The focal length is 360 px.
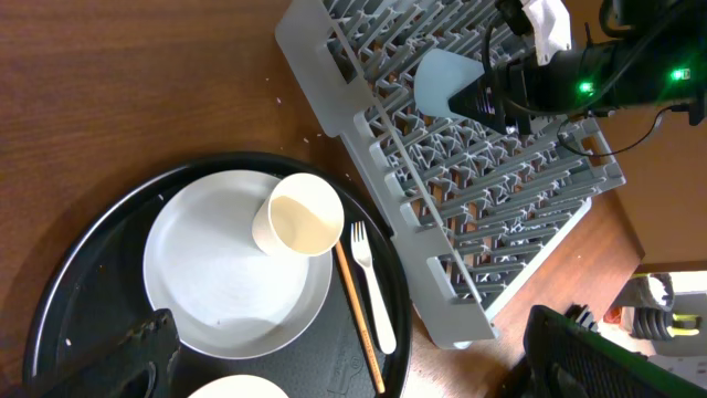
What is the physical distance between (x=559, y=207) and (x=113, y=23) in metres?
0.696

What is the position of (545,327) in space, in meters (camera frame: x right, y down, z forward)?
(0.046, 0.031, 0.086)

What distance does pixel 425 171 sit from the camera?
20.50 inches

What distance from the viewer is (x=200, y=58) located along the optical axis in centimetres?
41.5

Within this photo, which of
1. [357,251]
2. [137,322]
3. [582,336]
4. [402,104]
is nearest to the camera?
[582,336]

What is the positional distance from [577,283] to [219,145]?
2.199ft

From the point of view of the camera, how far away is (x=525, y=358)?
0.551m

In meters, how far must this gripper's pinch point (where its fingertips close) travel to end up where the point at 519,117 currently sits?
0.297

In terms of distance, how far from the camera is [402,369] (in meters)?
0.421

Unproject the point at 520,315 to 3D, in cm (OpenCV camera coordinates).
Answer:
(26.7, 18.5, 57.1)

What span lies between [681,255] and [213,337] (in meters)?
0.957

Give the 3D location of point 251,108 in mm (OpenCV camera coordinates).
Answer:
(-124, -109, 430)

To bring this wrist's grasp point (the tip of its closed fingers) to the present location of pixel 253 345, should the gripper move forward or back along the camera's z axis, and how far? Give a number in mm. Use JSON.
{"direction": "forward", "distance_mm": 254}

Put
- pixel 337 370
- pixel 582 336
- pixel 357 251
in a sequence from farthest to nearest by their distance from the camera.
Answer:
pixel 357 251, pixel 337 370, pixel 582 336

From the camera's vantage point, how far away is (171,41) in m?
0.403

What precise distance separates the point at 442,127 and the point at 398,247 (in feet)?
0.679

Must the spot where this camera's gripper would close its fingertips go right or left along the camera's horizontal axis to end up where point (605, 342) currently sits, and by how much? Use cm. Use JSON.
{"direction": "right", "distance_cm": 5.1}

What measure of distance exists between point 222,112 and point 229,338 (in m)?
0.246

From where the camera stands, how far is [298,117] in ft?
1.508

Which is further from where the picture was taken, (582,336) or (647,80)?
(647,80)

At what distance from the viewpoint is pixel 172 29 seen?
16.02 inches

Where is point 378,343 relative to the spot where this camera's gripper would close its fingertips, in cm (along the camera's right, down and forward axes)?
(2.9, 13.6, 32.8)

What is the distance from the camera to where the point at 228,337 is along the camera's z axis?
0.344 meters

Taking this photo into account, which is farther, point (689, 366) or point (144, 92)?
point (689, 366)

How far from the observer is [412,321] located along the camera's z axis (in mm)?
465

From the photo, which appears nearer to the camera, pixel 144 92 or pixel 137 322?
pixel 137 322

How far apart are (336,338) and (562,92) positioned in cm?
33.3
